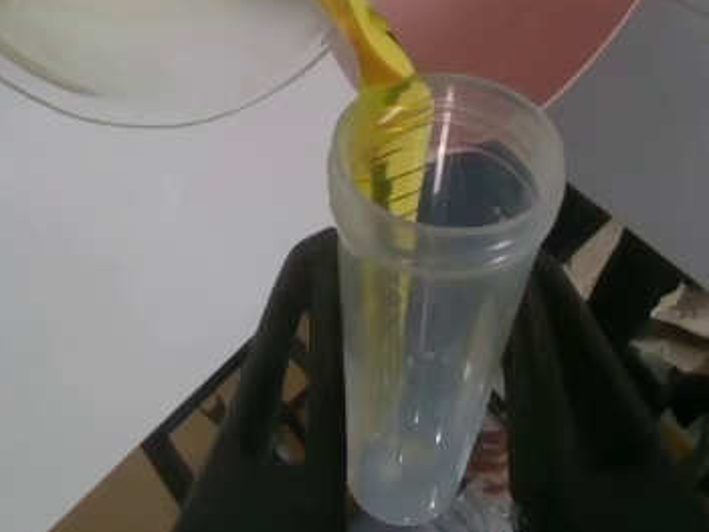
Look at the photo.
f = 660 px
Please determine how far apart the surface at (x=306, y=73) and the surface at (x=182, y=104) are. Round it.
about 6 cm

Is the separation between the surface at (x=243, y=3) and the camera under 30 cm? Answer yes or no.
yes

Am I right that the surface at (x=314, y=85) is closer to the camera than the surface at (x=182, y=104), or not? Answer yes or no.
no

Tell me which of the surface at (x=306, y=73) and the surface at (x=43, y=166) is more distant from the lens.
the surface at (x=306, y=73)

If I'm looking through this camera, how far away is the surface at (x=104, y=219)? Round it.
about 26 cm

